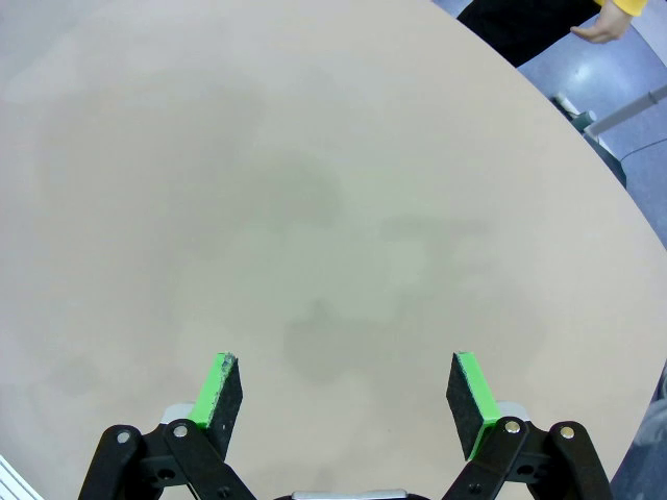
From the lens, the spot at pixel x=162, y=197 is about 25 centimeters away.
From the lens, the spot at pixel x=547, y=118 is about 32 centimeters away.
From the lens, the spot at pixel x=429, y=163 is about 29 centimeters away.
From the lens, the spot at pixel x=578, y=97 is about 150 centimeters away.
